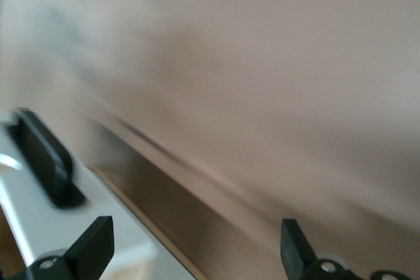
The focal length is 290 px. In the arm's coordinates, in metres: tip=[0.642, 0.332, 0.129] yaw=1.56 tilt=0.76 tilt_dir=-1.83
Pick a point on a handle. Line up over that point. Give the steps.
Handle: pixel (43, 156)
Going straight down, the gripper lands at: (300, 190)
Offset right in the picture ≈ -0.177 m
Offset up in the picture ≈ 0.034 m
Picture right, in the arm's axes = (cos(yaw), sin(yaw)) = (cos(1.56), sin(1.56)) = (0.011, 1.000)
Picture up, in the arm's axes = (-sin(yaw), cos(yaw)) = (-1.000, 0.011)
Move = offset right * picture right + offset up * picture up = -0.177 * (0.011, 1.000) + 0.034 * (-1.000, 0.011) = (-0.036, -0.177) m
New position = tip + move = (0.642, 0.332) + (-0.036, -0.177) = (0.606, 0.155) m
Distance to move = sqrt((-0.036)^2 + (-0.177)^2) = 0.181 m
Lined up to begin with (within 0.02 m)? 0.181 >= 0.02, so no
